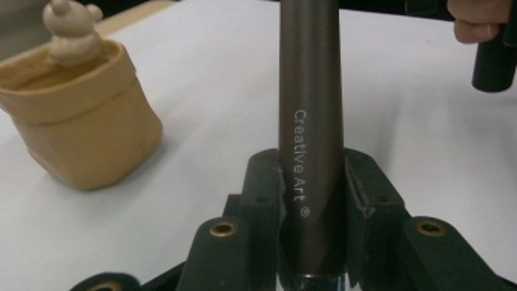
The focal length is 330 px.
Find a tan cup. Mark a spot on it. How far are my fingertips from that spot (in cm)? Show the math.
Where the fingertips would meet: pixel (307, 175), depth ≈ 11.2 cm
Tan cup: pixel (85, 120), depth ≈ 18.8 cm
Ahead = object depth - fingertip depth = 18.8 - 11.2 = 7.6 cm
Right of the fingertips ≈ -11.9 cm
Down from the fingertips ≈ -2.7 cm
Total distance = √(ahead² + right² + down²) = √(7.6² + (-11.9)² + (-2.7)²) = 14.4 cm
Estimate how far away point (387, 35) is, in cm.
43.2
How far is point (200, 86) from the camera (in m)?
0.326
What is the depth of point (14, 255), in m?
0.183
